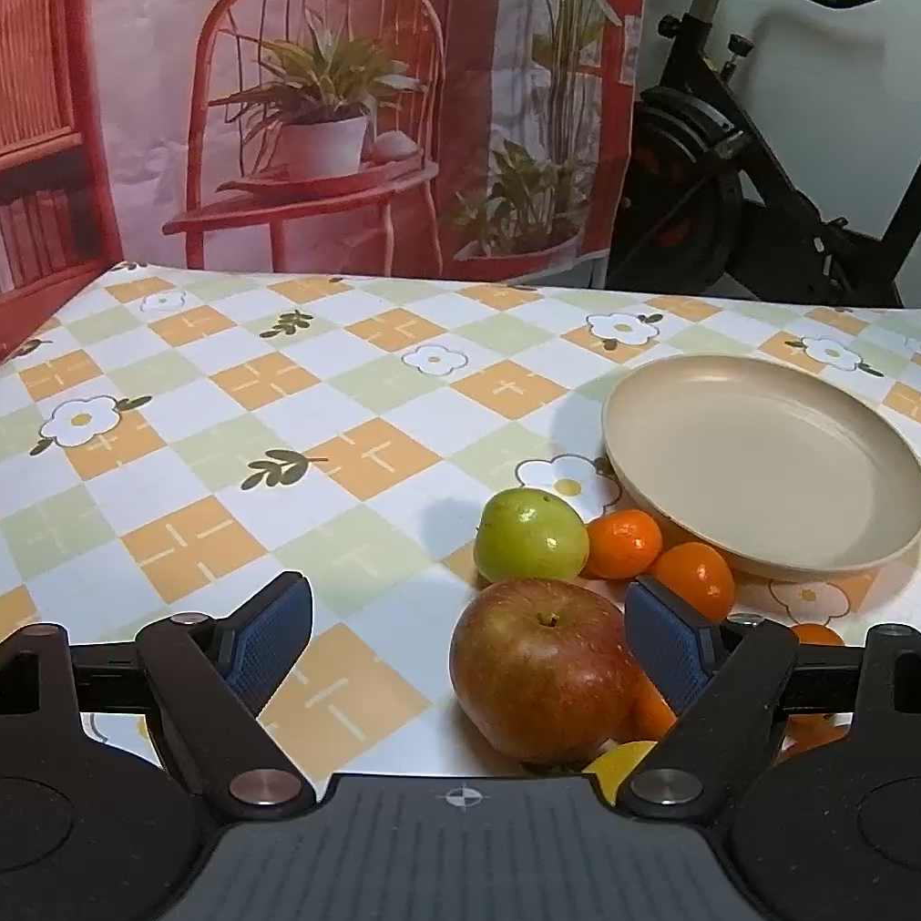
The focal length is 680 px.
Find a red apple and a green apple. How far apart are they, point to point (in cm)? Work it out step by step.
Red apple: at (542, 667), depth ≈ 20.0 cm
Green apple: at (532, 535), depth ≈ 27.1 cm
Offset across the image ≈ 3.0 cm
Depth offset = 27.1 − 20.0 = 7.1 cm
Straight-line distance = √(offset across the image² + depth offset²) = √(3.0² + 7.1²) = 7.7 cm
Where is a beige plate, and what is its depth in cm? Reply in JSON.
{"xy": [760, 456], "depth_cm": 37.5}
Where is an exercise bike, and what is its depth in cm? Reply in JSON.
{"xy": [689, 227], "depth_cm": 138.6}
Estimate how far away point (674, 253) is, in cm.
144.1
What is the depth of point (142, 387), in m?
0.416
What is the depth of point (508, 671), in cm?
20.0
